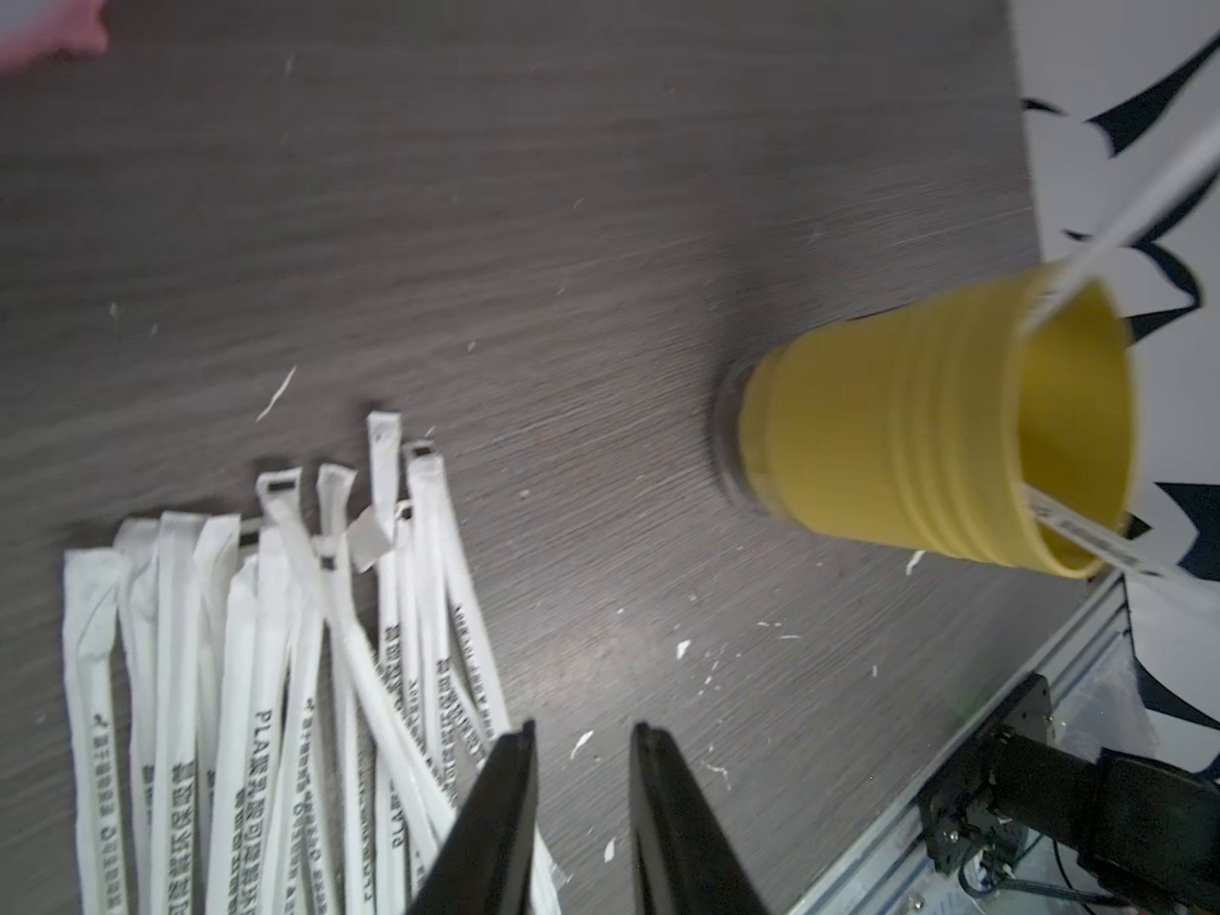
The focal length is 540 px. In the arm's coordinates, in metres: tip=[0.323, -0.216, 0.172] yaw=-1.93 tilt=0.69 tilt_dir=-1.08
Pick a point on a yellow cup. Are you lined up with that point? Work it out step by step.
Yellow cup: pixel (898, 424)
Where the gripper would land if it went straight down: (576, 762)
Offset right in the image ≈ 0.181 m
Offset up in the image ≈ 0.068 m
Image right, in the arm's axes = (cos(yaw), sin(yaw)) = (cos(-1.93), sin(-1.93)) = (-0.352, -0.936)
Image up, in the arm's axes = (-sin(yaw), cos(yaw)) = (0.936, -0.352)
Move = offset right * image right + offset up * image up = 0.181 * (-0.352, -0.936) + 0.068 * (0.936, -0.352) = (0.000, -0.193) m
Target = tip + move = (0.323, -0.216) + (0.000, -0.193) = (0.323, -0.409) m
Distance to move = sqrt(0.000^2 + (-0.193)^2) = 0.193 m
Lined up (within 0.02 m)? 0.193 >= 0.02, so no
